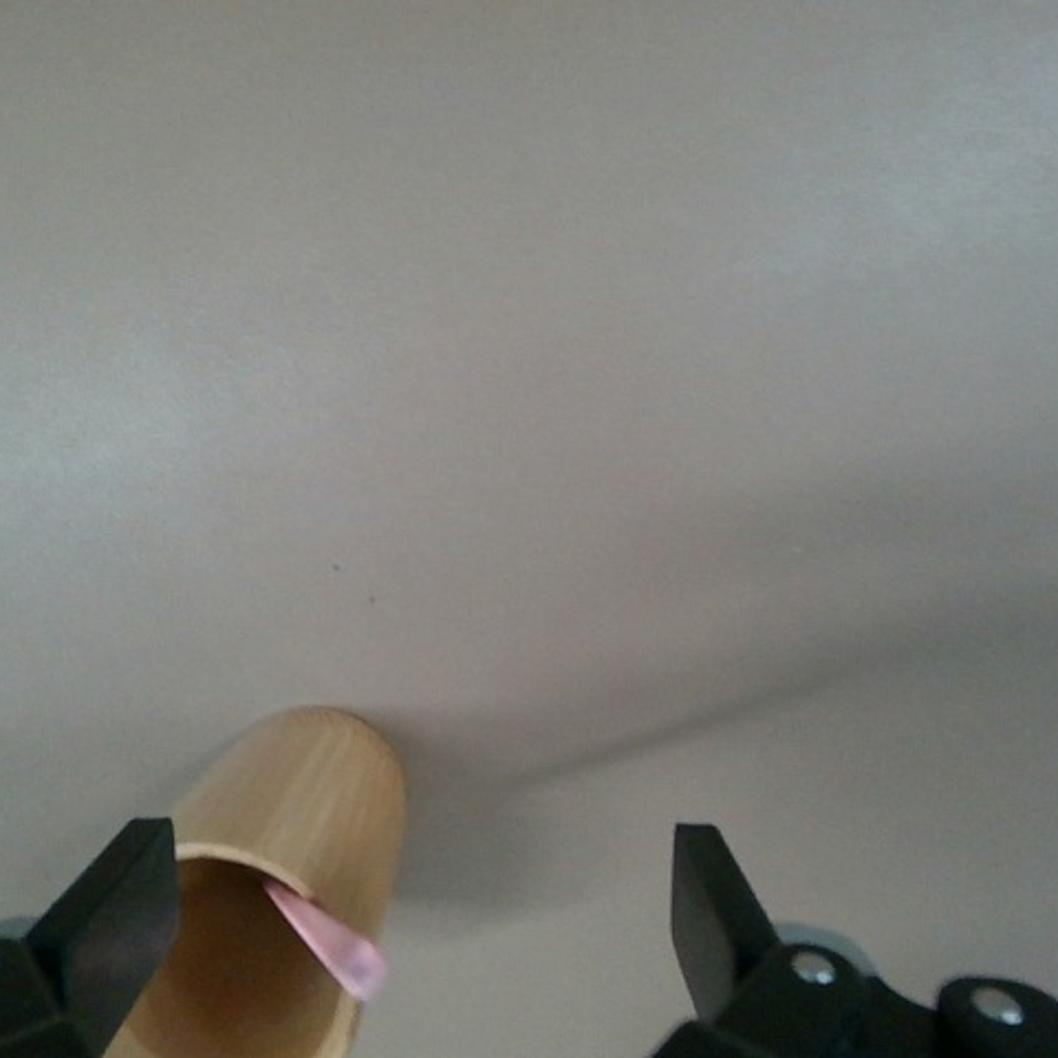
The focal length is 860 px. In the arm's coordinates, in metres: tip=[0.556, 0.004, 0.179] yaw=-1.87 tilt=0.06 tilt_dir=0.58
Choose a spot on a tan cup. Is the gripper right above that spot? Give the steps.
Tan cup: pixel (298, 805)
Where the gripper would land: (479, 643)
Offset right in the image ≈ -0.053 m
Offset up in the image ≈ -0.033 m
Image right, in the arm's axes = (cos(yaw), sin(yaw)) = (cos(-1.87), sin(-1.87)) = (-0.295, -0.956)
Image up, in the arm's axes = (-sin(yaw), cos(yaw)) = (0.956, -0.295)
Move = offset right × image right + offset up × image up = -0.053 × (-0.295, -0.956) + (-0.033) × (0.956, -0.295) = (-0.016, 0.060) m
New position = tip + move = (0.556, 0.004) + (-0.016, 0.060) = (0.540, 0.064) m
Distance to move = √((-0.016)² + 0.060²) = 0.062 m
Lined up (within 0.02 m)? 0.062 ≥ 0.02, so no
